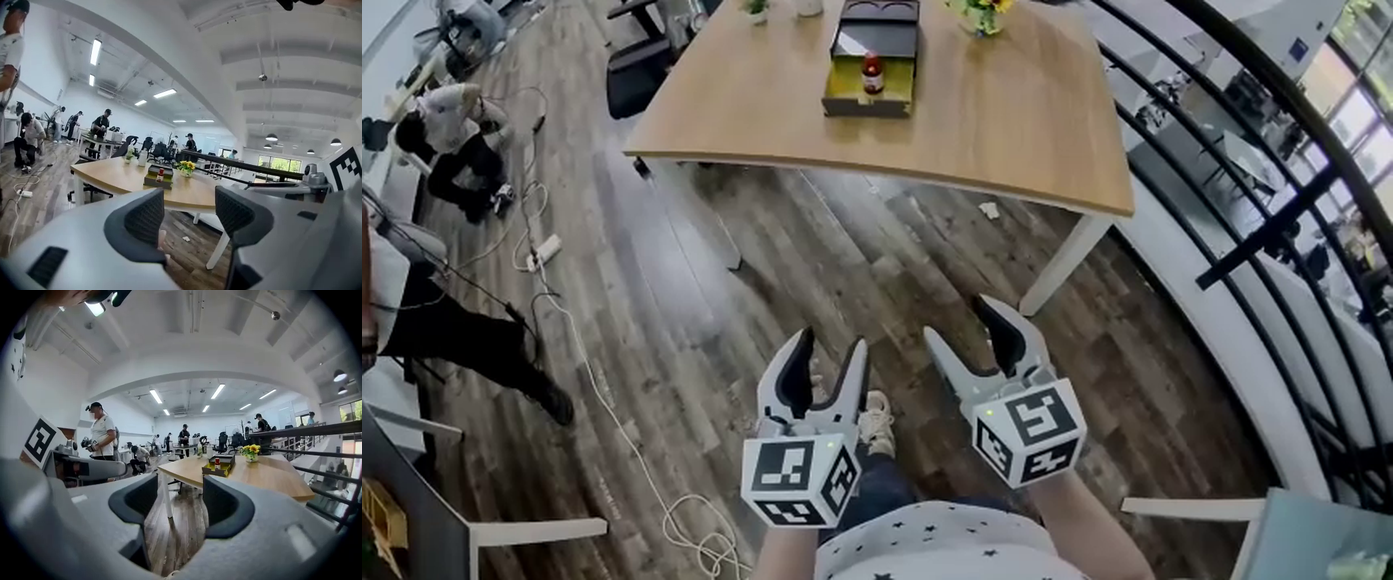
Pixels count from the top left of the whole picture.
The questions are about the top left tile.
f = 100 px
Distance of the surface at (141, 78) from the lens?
The camera is 376.5 centimetres from the surface at (141, 78).
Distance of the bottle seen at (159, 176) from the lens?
The camera is 70.7 centimetres from the bottle seen at (159, 176).
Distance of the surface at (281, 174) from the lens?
The camera is 78.7 centimetres from the surface at (281, 174).
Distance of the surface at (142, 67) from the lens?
The camera is 293.3 centimetres from the surface at (142, 67).
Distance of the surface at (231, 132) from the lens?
The camera is 389.4 centimetres from the surface at (231, 132).
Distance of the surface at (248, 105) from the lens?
The camera is 394.2 centimetres from the surface at (248, 105).
